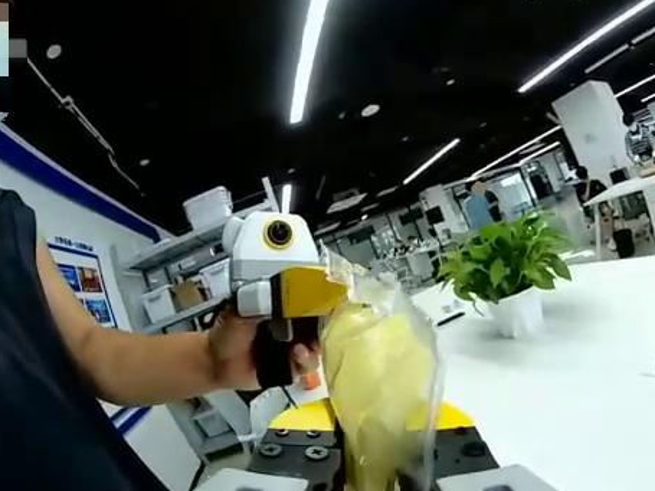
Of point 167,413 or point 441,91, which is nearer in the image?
point 167,413

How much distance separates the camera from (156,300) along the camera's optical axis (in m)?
2.214

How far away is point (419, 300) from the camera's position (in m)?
1.626

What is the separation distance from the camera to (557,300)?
28.98 inches

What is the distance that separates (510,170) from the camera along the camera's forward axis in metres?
4.588

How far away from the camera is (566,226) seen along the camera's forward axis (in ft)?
12.108

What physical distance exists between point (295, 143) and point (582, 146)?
4701 millimetres

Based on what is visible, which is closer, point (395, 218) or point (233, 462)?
point (233, 462)

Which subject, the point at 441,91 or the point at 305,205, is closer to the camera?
the point at 441,91

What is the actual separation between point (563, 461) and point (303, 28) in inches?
93.29

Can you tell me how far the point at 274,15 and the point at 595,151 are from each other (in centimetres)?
511.2

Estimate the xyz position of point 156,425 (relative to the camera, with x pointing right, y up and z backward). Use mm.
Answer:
(-1409, -1342, -1789)

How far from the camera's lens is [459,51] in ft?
8.067

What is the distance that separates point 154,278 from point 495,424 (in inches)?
132.41

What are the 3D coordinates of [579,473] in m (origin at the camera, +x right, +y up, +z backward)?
(0.303, -0.286, -0.195)

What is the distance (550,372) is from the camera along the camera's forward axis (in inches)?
17.54

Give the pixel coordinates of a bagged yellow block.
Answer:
[375,383]

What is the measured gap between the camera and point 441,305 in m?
1.299
